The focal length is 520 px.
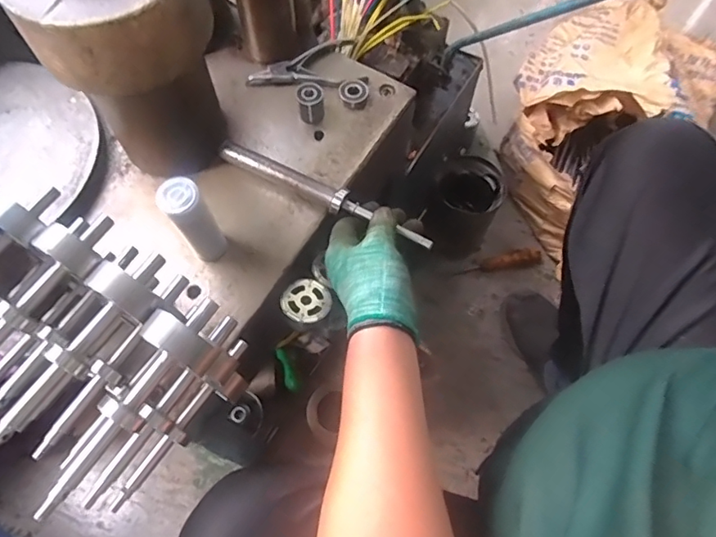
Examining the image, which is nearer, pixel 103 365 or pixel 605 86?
pixel 103 365

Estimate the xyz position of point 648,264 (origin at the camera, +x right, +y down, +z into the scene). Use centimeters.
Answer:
(27.8, -0.3, 50.8)

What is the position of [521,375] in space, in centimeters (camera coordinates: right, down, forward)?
(29.0, 19.0, 93.5)

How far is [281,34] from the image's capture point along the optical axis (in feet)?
2.049

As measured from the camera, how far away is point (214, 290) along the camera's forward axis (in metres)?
0.514

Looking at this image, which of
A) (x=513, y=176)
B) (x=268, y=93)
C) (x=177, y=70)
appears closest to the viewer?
(x=177, y=70)

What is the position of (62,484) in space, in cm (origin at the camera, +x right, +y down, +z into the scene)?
(-18.2, 13.3, 31.9)

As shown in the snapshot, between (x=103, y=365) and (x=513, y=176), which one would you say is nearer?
(x=103, y=365)

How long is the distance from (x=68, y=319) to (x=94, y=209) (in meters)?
0.184

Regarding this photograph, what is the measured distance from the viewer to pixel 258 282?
1.676ft

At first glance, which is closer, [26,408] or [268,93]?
[26,408]

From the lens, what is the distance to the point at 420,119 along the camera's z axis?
0.815 metres

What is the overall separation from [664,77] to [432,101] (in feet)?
1.394

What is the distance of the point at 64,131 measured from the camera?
0.562 metres

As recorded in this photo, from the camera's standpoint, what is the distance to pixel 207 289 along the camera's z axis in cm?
51.4

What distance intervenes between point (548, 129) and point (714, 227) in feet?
1.675

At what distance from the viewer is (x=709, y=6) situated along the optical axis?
1354 mm

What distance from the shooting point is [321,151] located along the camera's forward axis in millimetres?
584

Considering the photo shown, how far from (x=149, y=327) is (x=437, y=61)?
24.01 inches

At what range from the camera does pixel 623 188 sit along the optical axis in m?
0.517

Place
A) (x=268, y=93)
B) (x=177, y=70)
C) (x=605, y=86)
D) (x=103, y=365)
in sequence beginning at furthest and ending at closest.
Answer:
1. (x=605, y=86)
2. (x=268, y=93)
3. (x=177, y=70)
4. (x=103, y=365)

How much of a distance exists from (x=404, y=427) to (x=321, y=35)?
63.7cm

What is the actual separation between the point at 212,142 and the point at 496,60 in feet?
3.094
